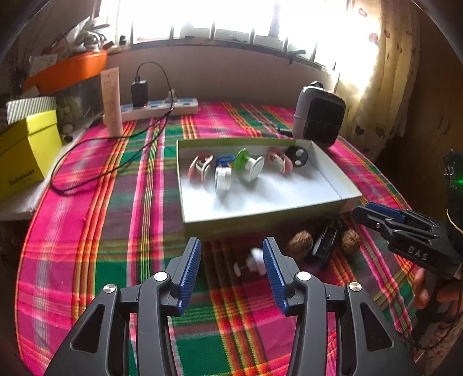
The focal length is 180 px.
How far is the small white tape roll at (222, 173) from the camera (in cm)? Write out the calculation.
Physical size ≈ 2.8 cm
Edge pixels: (223, 167), (223, 190)
Size in the image = 190 - 167 = 23 px
Depth = focal length * physical size / size in the image = 180 * 2.8 / 23 = 21.9 cm
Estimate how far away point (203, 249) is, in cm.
16.7
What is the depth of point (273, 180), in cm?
25.5
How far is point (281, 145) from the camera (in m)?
0.291
